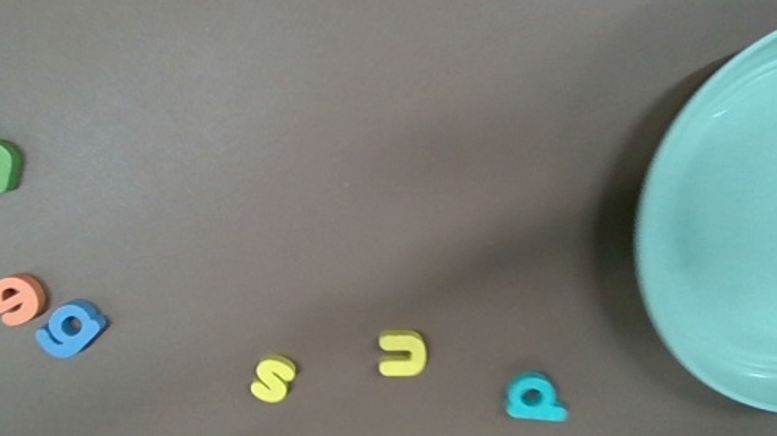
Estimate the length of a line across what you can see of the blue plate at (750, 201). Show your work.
Physical span ~ 17.3 cm
Edge pixels: (747, 49), (747, 403)
Span in pixels = 403 - 49 = 354 px
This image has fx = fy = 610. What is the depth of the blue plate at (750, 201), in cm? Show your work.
Depth = focal length * physical span / span in pixels = 610 * 17.3 / 354 = 29.8 cm
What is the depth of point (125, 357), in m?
0.33
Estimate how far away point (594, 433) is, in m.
0.34
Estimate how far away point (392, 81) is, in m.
0.30
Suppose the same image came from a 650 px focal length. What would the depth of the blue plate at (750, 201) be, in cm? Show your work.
Depth = focal length * physical span / span in pixels = 650 * 17.3 / 354 = 31.8 cm
